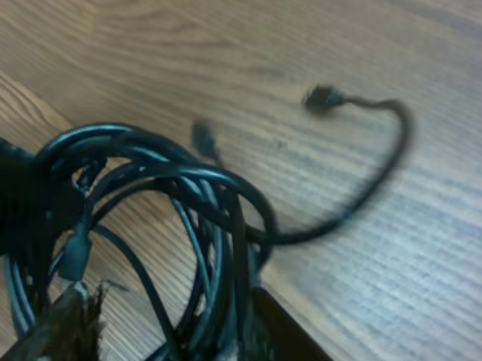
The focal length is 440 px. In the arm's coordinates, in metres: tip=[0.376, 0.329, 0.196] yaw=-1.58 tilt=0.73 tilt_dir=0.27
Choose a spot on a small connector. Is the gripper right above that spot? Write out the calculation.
Small connector: pixel (324, 98)
Going straight down, the gripper lands at: (223, 292)
Offset right in the picture ≈ 0.055 m
Offset up in the picture ≈ 0.125 m
Picture right, in the arm's axes = (cos(yaw), sin(yaw)) = (cos(-1.58), sin(-1.58)) = (-0.009, -1.000)
Picture up, in the arm's axes = (-sin(yaw), cos(yaw)) = (1.000, -0.009)
Move = offset right * picture right + offset up * picture up = 0.055 * (-0.009, -1.000) + 0.125 * (1.000, -0.009) = (0.125, -0.056) m
New position = tip + move = (0.376, 0.329) + (0.125, -0.056) = (0.501, 0.273) m
Distance to move = sqrt(0.125^2 + (-0.056)^2) = 0.137 m
Lined up (within 0.02 m)? 0.137 >= 0.02, so no
